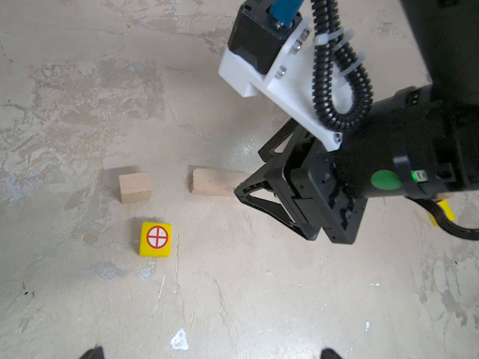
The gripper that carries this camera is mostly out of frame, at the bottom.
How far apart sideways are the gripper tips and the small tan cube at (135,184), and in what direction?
That's 7 cm to the left.
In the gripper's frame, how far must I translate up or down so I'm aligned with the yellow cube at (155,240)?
It's 7 cm down in the gripper's frame.
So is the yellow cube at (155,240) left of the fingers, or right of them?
Left!
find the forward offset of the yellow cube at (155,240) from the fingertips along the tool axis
Something like 14 cm.
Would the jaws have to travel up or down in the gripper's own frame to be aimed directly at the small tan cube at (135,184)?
It's down in the gripper's frame.
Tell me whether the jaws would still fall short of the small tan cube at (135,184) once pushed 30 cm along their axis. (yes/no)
No
